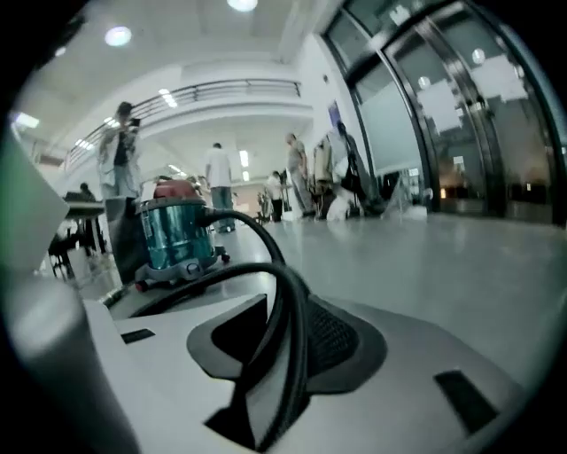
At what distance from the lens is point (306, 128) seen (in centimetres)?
310.4

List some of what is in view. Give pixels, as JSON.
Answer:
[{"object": "hose", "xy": [288, 302]}]

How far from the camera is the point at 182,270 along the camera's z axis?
15.52 inches

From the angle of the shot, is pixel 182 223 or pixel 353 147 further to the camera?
pixel 353 147

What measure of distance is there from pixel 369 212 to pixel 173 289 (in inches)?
89.98

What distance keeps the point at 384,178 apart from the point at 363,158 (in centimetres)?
51.9

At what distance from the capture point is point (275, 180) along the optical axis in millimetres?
3624

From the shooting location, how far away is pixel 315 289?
0.38 metres

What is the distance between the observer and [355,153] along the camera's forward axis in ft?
5.87

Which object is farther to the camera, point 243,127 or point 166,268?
point 243,127

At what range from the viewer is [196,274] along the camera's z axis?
1.327 feet

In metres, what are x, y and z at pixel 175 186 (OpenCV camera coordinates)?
(-0.429, -0.169, 0.422)

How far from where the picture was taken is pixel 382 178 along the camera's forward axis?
2004 mm

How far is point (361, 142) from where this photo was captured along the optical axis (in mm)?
1961

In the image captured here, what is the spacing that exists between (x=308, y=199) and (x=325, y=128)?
1690 millimetres

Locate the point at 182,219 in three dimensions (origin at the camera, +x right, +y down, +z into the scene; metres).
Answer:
(-0.396, -0.041, 0.439)

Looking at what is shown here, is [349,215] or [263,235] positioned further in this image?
[349,215]

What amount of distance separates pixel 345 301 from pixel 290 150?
274.3 cm
